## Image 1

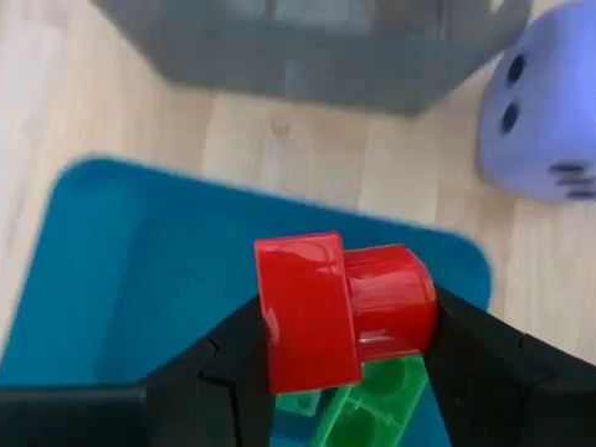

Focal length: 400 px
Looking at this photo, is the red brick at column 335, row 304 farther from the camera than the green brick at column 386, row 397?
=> No
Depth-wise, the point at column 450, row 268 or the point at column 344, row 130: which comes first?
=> I'd say the point at column 450, row 268.
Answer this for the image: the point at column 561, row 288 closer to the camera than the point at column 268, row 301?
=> No
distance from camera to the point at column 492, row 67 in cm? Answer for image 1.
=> 24.7cm or so.
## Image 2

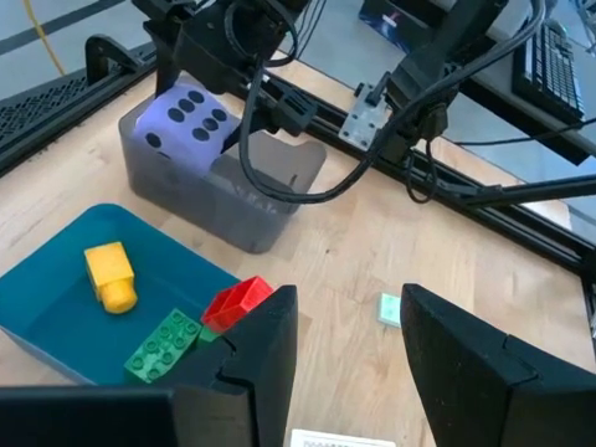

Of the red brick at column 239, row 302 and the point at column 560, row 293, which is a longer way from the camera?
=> The point at column 560, row 293 is the farther one.
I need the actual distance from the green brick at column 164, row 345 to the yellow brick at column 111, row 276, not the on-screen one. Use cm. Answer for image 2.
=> 7.5cm
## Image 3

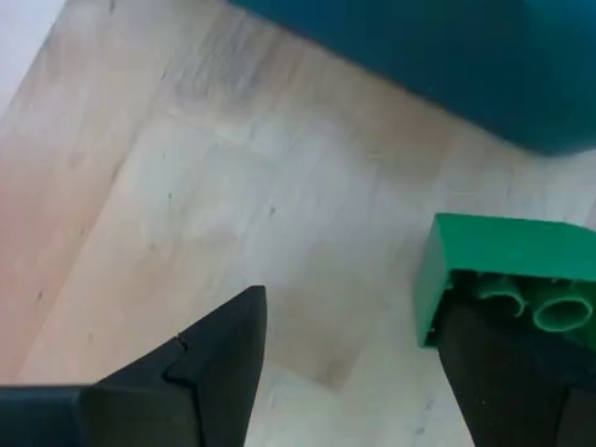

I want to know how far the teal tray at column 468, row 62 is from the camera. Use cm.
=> I'd say 9.0cm.
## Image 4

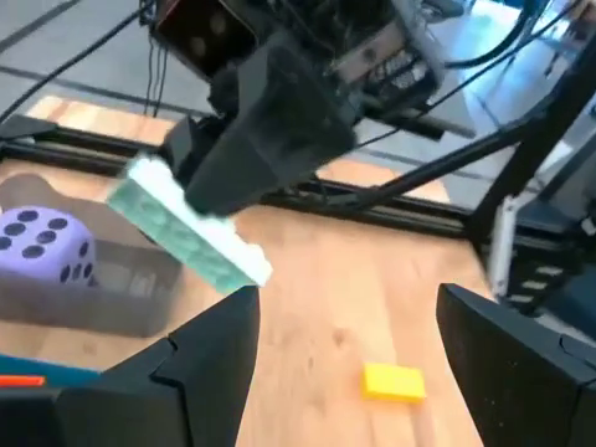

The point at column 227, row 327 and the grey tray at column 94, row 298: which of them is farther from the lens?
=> It's the grey tray at column 94, row 298.
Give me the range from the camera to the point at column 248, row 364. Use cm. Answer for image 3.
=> Maybe 8.6cm.
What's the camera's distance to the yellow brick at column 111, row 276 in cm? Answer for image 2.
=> Depth: 34.6cm.
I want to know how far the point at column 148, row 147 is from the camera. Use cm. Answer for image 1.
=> 23.5cm.
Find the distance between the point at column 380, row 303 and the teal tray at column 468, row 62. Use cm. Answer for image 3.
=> It's about 6.8cm.
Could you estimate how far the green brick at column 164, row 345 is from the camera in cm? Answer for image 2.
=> About 33.7cm.
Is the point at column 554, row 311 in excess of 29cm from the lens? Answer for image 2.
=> Yes
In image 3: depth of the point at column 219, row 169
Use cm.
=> Looks like 12.6cm.
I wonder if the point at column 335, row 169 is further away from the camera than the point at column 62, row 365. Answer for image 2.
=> Yes
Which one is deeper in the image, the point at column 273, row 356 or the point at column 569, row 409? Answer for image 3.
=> The point at column 273, row 356 is the farther one.
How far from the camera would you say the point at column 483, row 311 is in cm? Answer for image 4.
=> It's about 8.4cm away.
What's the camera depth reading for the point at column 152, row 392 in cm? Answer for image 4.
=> That's 5.4cm.
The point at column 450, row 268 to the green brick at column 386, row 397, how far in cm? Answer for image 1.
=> About 6.8cm, straight-line.
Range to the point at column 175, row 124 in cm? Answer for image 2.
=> 38.2cm or so.
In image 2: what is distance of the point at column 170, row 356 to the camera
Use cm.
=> 33.3cm from the camera.
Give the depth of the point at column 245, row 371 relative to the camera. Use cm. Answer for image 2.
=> 6.1cm, roughly.
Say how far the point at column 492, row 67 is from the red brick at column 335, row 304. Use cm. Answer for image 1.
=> Roughly 22.9cm in a straight line.
